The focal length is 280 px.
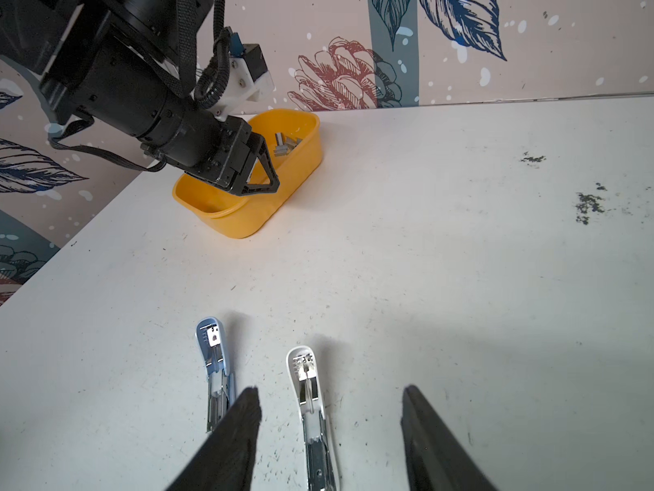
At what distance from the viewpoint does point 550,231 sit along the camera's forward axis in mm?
301

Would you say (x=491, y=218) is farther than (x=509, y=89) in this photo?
No

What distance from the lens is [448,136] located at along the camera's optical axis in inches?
17.43

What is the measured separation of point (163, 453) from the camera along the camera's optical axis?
0.272 metres

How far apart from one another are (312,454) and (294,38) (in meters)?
0.654

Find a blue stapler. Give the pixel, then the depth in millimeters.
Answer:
(216,361), 291 millimeters

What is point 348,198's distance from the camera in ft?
1.366

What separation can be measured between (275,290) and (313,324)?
0.232 ft

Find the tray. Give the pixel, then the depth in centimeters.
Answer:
(245, 220), 39.2 centimeters

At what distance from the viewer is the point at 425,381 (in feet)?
0.817

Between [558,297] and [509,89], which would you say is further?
[509,89]

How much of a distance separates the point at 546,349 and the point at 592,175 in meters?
0.229

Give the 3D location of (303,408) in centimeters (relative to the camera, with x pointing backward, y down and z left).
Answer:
(-25.1, 13.7, 2.1)

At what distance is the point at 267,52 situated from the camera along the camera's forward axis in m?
0.607

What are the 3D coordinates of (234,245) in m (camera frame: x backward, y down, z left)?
(-0.420, 0.000, 0.139)

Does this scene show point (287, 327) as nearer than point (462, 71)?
Yes

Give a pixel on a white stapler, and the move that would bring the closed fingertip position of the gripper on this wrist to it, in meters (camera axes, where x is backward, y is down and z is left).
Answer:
(310, 395), offset (-0.161, 0.080, 0.016)

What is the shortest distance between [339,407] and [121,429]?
0.236 metres

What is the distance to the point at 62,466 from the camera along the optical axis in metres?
0.290

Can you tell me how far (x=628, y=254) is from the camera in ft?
0.872
